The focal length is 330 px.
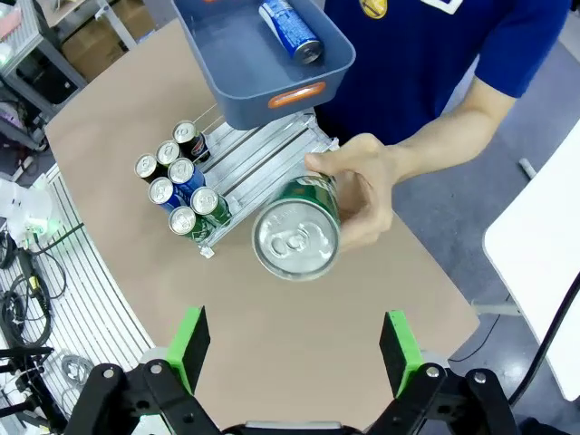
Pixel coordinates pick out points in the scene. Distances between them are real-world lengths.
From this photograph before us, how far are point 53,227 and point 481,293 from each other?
1899mm

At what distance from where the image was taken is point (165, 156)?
60.5 centimetres

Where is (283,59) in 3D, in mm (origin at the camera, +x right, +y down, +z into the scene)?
(-8, -271, 477)

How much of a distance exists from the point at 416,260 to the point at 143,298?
0.609 meters

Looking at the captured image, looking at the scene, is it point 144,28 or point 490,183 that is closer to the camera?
point 490,183

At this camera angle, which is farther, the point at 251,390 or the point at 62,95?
the point at 62,95

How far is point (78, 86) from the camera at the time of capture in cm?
160.5

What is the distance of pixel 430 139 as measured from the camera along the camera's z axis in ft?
1.310

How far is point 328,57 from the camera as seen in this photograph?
0.455 m

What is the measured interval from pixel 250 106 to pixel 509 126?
6.334 ft

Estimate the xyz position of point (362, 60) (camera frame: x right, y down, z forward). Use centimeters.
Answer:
(14.6, -32.9, 57.1)

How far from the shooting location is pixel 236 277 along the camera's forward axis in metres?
0.677

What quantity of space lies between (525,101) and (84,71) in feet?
9.419

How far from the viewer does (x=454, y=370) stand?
4.616 feet

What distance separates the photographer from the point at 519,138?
159.9 cm

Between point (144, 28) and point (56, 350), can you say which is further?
point (144, 28)

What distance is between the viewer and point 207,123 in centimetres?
75.1

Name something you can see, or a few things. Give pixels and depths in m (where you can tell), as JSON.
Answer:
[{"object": "green can", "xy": [297, 231]}, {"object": "dispenser", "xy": [263, 168], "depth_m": 0.715}, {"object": "tabletop", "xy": [299, 362], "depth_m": 0.635}, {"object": "blue bin", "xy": [245, 100], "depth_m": 0.365}, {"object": "blue-and-white can", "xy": [292, 29], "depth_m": 0.432}]
